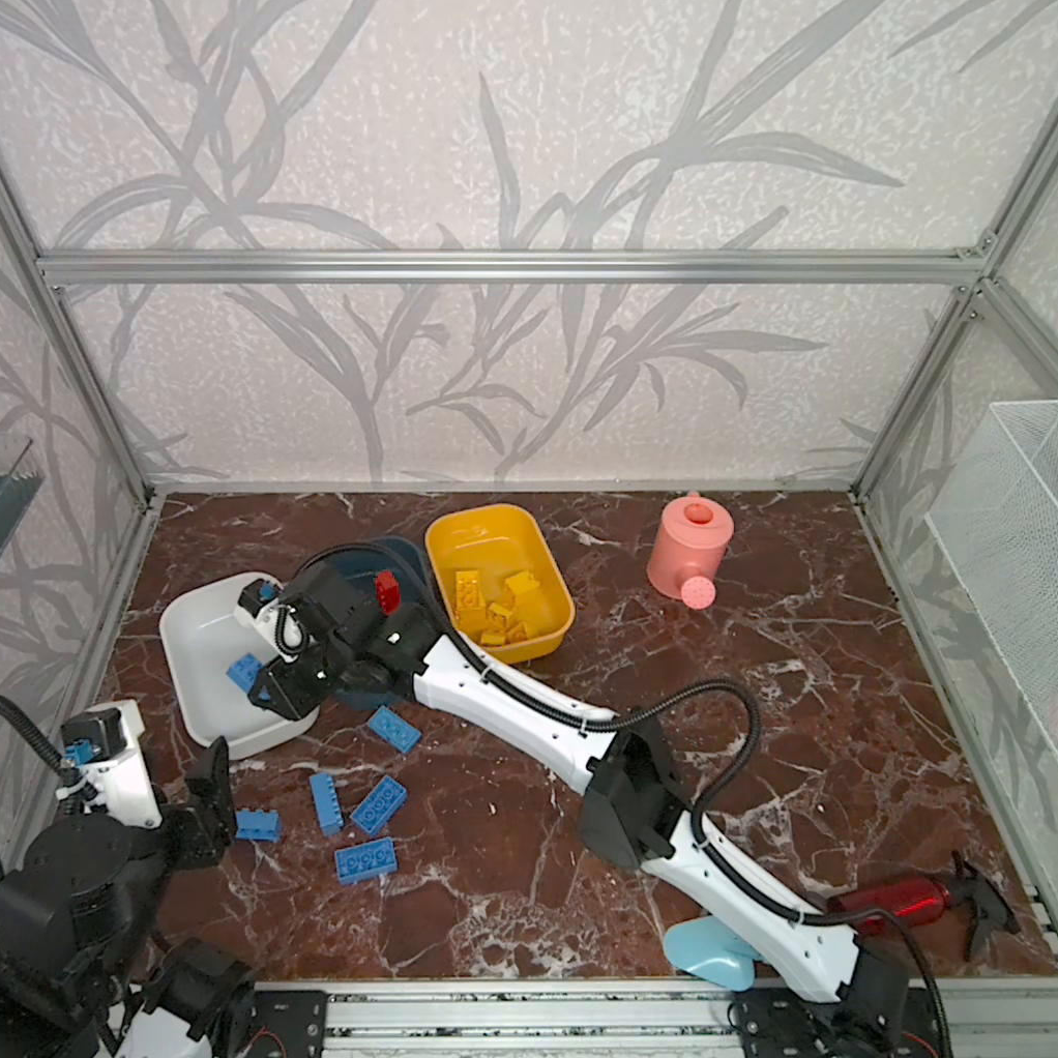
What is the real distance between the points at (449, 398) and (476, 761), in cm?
53.4
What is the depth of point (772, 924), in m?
0.65
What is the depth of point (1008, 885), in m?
0.84
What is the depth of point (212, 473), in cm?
125.5
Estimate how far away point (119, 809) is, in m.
0.54
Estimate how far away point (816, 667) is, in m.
1.02
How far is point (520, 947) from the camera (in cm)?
80.2
